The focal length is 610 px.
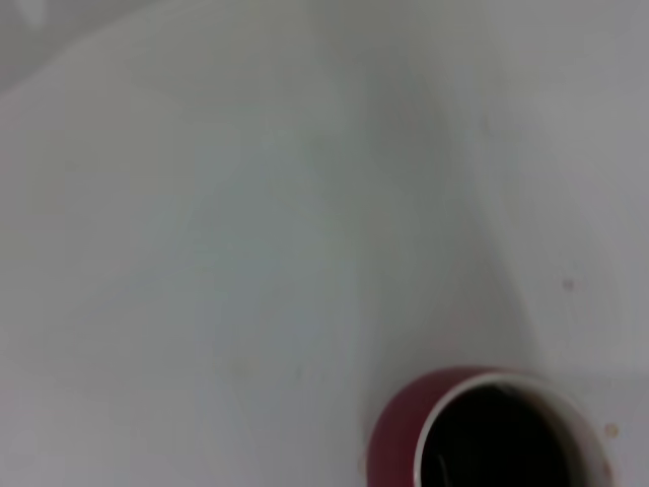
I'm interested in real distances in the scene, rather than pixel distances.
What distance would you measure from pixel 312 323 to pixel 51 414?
0.432ft

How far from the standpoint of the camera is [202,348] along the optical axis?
1.017ft

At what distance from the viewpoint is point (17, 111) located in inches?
13.17

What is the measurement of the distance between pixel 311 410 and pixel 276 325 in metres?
0.046

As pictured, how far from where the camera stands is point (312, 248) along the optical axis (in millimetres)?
331

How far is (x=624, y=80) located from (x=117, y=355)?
1.099ft

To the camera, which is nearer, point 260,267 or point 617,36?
point 260,267

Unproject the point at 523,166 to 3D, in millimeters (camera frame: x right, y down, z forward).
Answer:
(112, -45, 358)

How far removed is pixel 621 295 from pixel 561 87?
0.425 feet

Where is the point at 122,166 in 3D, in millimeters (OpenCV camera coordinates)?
(-113, -42, 332)

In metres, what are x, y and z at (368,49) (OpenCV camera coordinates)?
(0.022, -0.117, 0.369)

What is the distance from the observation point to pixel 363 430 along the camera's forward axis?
1.007ft

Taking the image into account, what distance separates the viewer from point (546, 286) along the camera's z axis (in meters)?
0.339

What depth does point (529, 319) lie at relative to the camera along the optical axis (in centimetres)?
33.3

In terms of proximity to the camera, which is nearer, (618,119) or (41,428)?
(41,428)

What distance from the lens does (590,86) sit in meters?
0.379

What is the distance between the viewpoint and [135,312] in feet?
1.023

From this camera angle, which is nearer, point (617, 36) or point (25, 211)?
point (25, 211)

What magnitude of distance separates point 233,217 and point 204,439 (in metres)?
0.114

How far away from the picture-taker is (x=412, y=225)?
34.1 centimetres

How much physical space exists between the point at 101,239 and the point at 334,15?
0.620 feet
